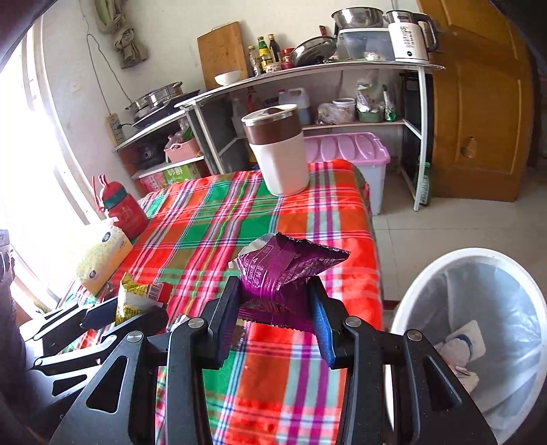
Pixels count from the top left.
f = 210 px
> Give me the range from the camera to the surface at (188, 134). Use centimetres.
Looks like 93.5 centimetres.
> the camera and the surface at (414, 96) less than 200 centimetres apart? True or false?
true
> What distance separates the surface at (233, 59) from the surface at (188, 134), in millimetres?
544 millimetres
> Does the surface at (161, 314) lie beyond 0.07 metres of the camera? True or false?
true
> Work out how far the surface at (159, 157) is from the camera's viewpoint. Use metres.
Its depth is about 1.130 metres.
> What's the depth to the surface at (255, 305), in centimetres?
It's about 10.5 centimetres away.
